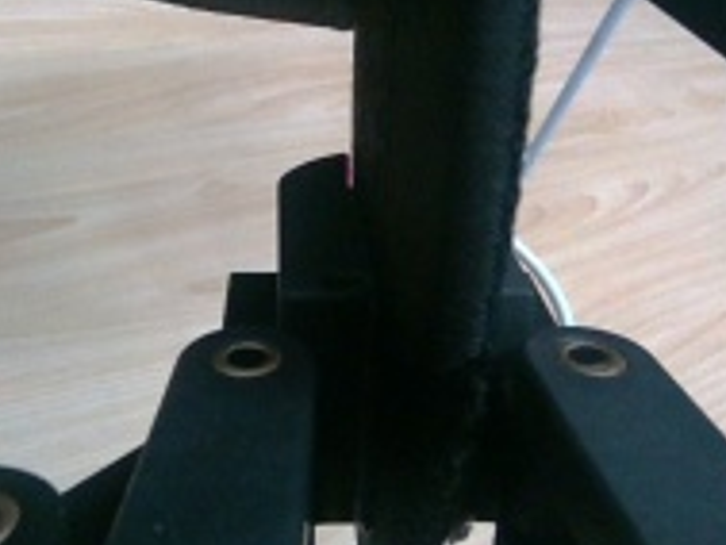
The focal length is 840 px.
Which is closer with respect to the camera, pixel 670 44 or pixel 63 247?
pixel 63 247

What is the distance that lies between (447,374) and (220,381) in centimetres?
2.0

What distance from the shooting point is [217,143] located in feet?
1.408

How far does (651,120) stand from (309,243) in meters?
0.552

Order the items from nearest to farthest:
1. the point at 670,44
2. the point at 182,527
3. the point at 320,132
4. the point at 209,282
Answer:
the point at 182,527 → the point at 209,282 → the point at 320,132 → the point at 670,44

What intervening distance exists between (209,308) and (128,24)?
0.223 metres

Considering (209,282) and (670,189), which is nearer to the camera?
(209,282)

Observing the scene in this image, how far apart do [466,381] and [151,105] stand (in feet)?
1.285

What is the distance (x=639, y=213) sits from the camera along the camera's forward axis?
0.503 m

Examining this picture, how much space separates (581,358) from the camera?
3.18 inches

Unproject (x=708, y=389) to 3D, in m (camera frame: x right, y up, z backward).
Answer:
(0.163, -0.054, -0.416)

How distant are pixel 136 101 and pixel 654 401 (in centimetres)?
40.1

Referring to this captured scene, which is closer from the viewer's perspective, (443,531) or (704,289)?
(443,531)

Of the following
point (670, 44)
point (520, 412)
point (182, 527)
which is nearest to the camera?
point (182, 527)

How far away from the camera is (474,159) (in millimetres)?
62

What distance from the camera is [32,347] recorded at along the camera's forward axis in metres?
0.314

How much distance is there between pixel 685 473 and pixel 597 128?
0.523 metres

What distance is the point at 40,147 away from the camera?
1.272ft

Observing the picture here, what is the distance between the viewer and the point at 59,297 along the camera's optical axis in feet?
1.091

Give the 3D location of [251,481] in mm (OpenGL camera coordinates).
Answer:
(-8, -15, -61)

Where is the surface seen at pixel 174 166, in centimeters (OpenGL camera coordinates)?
(-9.4, 5.3, -40.7)

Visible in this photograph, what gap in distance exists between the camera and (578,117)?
0.562 m

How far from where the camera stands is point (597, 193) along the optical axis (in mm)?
505
